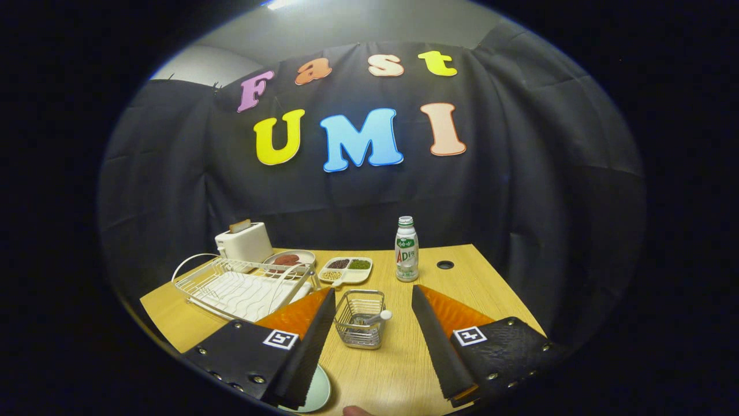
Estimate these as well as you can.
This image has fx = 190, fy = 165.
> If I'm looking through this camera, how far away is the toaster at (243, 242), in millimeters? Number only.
534
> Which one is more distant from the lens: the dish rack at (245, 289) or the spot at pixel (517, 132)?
spot at pixel (517, 132)
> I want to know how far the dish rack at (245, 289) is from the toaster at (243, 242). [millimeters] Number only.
200
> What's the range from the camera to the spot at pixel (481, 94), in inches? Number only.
24.2
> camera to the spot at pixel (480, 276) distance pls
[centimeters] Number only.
44.0
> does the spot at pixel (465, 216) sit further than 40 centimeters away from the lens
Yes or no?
Yes.
